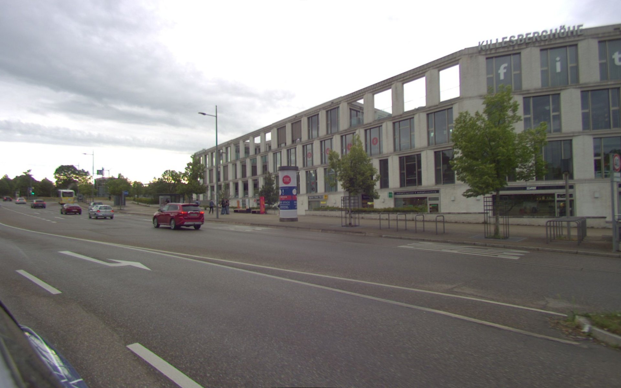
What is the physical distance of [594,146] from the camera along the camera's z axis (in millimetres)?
26653

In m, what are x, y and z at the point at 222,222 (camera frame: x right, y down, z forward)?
(-6.76, 2.37, 26.21)

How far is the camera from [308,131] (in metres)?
49.0

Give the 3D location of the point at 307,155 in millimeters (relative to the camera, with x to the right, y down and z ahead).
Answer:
(201, -5580, 48874)

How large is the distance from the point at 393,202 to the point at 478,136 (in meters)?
22.4

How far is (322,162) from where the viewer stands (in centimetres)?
4661

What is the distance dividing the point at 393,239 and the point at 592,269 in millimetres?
7468

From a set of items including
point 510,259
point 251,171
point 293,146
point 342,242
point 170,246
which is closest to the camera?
point 510,259

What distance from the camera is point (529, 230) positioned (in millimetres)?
18088

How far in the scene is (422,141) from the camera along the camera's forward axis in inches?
1314

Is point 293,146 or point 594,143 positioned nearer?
point 594,143

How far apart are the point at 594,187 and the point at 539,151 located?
61.5 ft

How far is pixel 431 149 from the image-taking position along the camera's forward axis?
32.7 meters

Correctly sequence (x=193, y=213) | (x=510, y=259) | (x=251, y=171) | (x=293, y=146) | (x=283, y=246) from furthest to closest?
1. (x=251, y=171)
2. (x=293, y=146)
3. (x=193, y=213)
4. (x=283, y=246)
5. (x=510, y=259)

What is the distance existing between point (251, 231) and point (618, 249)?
53.7 feet

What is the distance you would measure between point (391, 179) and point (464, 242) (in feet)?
78.0

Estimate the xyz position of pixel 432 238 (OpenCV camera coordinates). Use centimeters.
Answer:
(559, 197, 1426)

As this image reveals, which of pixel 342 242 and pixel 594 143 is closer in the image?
pixel 342 242

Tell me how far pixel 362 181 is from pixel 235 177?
179 ft

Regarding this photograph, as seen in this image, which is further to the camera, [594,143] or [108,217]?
[108,217]

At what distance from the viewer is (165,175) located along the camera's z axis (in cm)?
6045

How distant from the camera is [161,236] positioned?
15.7m

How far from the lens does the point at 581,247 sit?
36.9 feet
